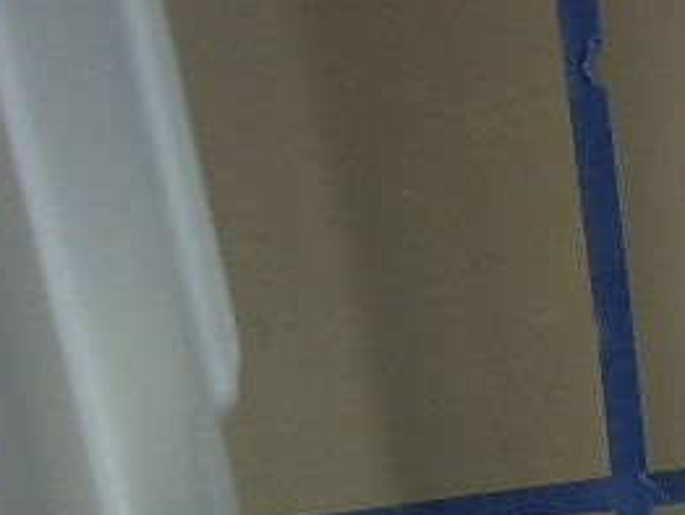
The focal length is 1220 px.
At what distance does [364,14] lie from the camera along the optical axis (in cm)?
30.8

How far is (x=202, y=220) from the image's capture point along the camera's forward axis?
0.32 m

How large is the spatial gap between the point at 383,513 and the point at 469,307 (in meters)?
0.06

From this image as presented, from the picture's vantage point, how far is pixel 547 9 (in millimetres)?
304

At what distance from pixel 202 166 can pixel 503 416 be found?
0.333 feet

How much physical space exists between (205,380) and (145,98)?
7.3 cm

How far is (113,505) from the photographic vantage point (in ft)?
1.09

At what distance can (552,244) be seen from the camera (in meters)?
0.31

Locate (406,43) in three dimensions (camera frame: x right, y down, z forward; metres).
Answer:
(0.016, -0.053, 0.308)

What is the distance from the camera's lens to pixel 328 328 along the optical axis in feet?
1.05

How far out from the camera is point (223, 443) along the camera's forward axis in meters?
0.33

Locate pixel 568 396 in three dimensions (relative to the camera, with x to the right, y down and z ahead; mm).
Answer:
(60, 37, 319)

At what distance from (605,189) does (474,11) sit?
55 mm

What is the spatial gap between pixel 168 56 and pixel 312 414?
0.10m

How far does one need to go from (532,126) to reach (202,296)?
0.313 feet

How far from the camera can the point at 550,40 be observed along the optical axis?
1.000ft

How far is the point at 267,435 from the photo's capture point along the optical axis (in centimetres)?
32.7

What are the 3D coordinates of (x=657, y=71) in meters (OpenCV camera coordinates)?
(0.078, -0.046, 0.304)
